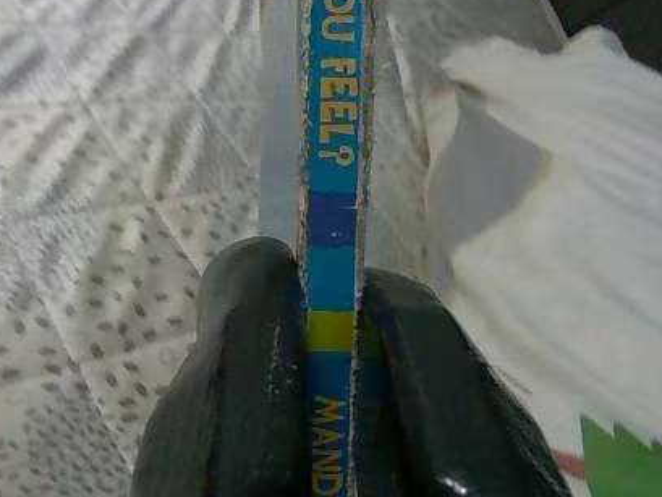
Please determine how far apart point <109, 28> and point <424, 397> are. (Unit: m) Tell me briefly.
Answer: The distance from point <109, 28> to point <424, 397> is 0.545 meters.
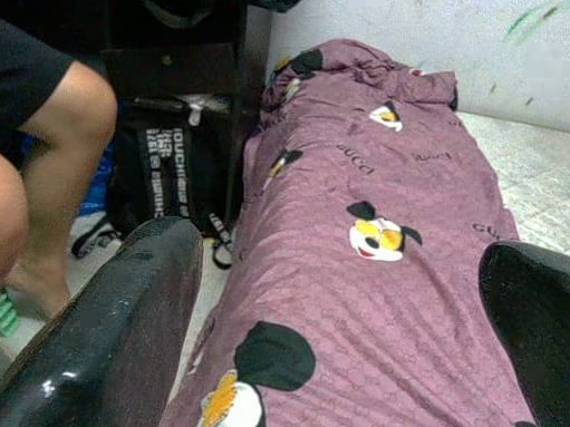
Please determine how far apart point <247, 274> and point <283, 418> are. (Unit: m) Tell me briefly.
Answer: The distance from point <247, 274> to point <283, 418> is 0.245 meters.
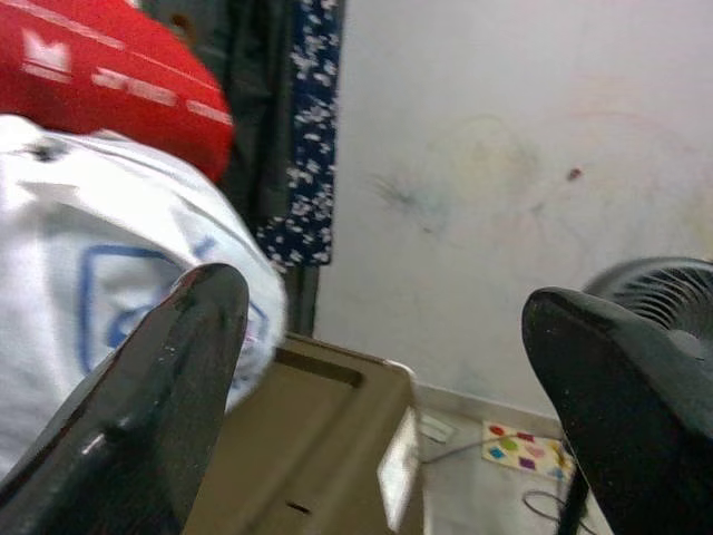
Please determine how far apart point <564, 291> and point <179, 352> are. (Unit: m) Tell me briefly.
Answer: The distance from point <564, 291> to point <179, 352> is 0.073 meters.
